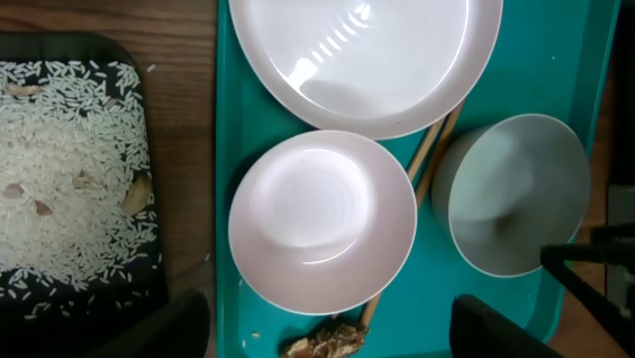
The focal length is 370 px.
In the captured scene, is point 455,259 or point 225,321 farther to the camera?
point 455,259

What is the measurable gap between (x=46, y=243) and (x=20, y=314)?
53 mm

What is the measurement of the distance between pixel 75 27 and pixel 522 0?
1.018ft

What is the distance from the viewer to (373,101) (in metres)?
0.261

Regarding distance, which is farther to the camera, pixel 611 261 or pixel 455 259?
pixel 455 259

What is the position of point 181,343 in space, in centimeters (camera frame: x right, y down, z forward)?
(-3.0, 3.6, 8.0)

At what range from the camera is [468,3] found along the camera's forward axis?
0.839ft

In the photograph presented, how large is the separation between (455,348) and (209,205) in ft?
0.667

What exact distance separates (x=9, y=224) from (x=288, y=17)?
216mm

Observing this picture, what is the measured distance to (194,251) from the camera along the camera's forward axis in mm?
264

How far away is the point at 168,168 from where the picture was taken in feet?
0.819

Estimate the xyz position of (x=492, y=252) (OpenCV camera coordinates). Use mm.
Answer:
(141, 59, 287)

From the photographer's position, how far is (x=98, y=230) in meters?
0.243

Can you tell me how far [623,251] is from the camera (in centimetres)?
19.0

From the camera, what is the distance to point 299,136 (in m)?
0.225

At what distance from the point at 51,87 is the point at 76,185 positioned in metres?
0.060

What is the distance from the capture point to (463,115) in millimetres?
282

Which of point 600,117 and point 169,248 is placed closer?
point 169,248

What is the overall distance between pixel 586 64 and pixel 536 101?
0.168 ft

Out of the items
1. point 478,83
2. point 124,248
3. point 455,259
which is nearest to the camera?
point 124,248

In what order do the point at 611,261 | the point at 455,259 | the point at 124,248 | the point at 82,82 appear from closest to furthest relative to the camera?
the point at 611,261 → the point at 82,82 → the point at 124,248 → the point at 455,259

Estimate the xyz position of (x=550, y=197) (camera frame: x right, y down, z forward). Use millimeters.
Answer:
(188, 15, 286)

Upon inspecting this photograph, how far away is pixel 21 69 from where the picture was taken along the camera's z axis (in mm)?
219
